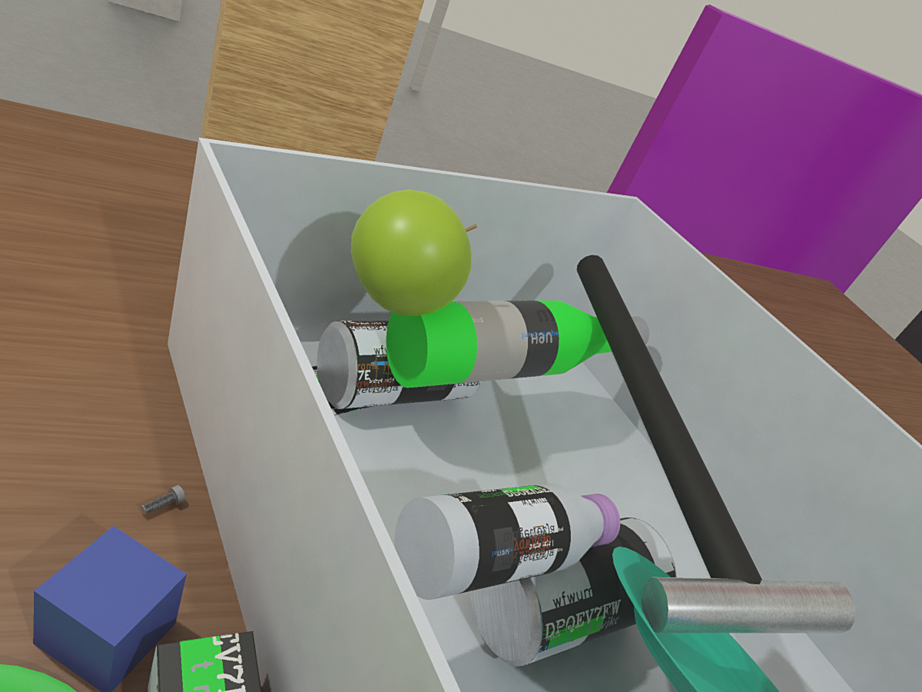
Question: Tell me how far into the scene the bottle located at x=499, y=536 sits, measured from the camera. (in centimeters) Format: JSON
Answer: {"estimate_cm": 33.5}

Question: Is the cube located at x=107, y=609 out past 10 cm from the camera? Format: JSON
Answer: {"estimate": true}

Question: Which one's nearer, pixel x=247, y=624 or pixel x=883, y=650? Format: JSON
Answer: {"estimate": "pixel x=247, y=624"}

